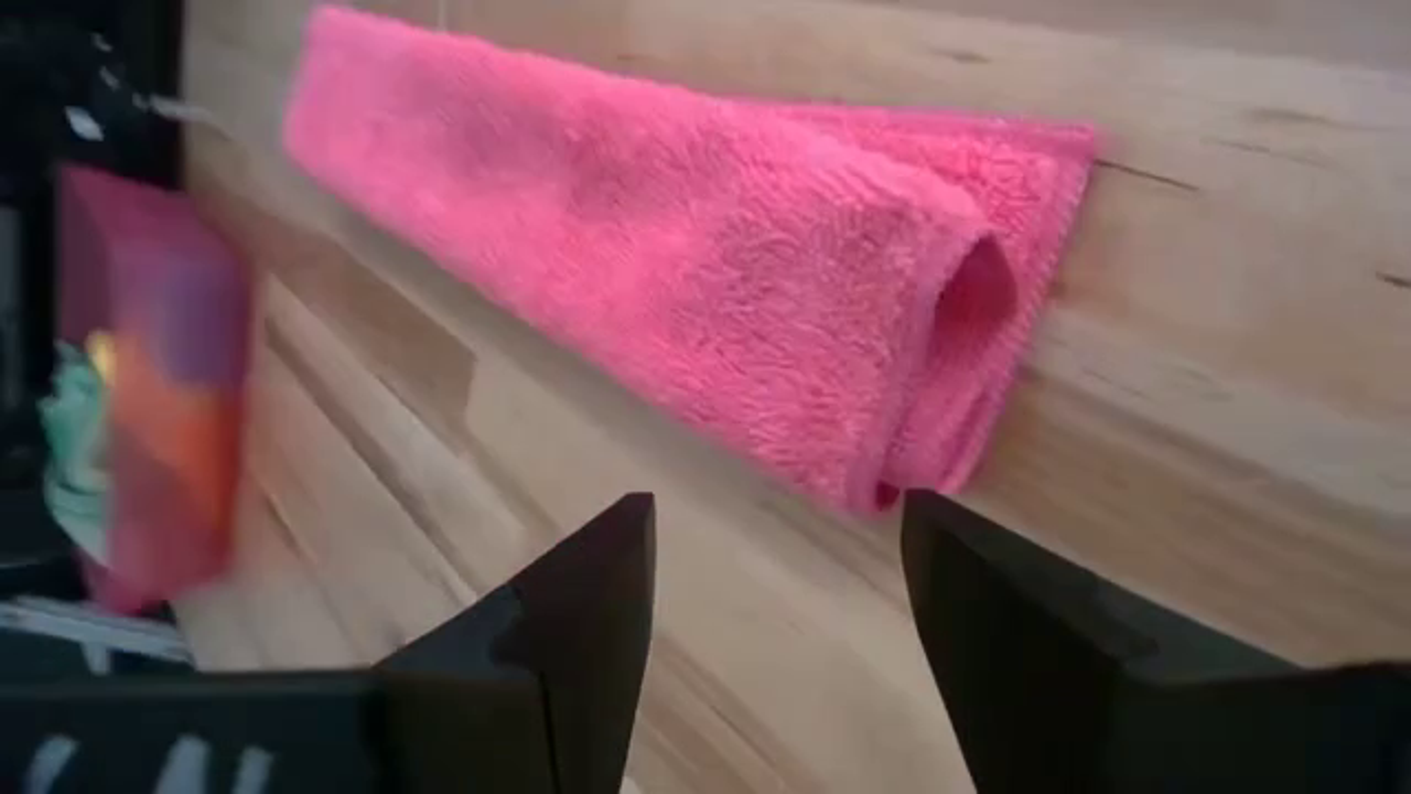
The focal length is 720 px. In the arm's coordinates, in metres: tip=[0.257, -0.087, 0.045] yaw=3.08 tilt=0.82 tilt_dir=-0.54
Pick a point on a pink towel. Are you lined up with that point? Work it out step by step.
Pink towel: pixel (785, 256)
Going straight down, the gripper lands at: (952, 486)
Gap right in the image ~ -0.026 m
Gap up in the image ~ 0.047 m
Image right, in the arm's axes = (cos(yaw), sin(yaw)) = (cos(3.08), sin(3.08)) = (-0.998, 0.062)
Image up, in the arm's axes = (-sin(yaw), cos(yaw)) = (-0.062, -0.998)
Move = gap right * image right + gap up * image up = -0.026 * (-0.998, 0.062) + 0.047 * (-0.062, -0.998) = (0.023, -0.049) m
Target = tip + move = (0.257, -0.087) + (0.023, -0.049) = (0.280, -0.136) m
Distance to move = sqrt(0.023**2 + (-0.049)**2) = 0.054 m
Lined up (within 0.02 m)? 0.054 >= 0.02, so no
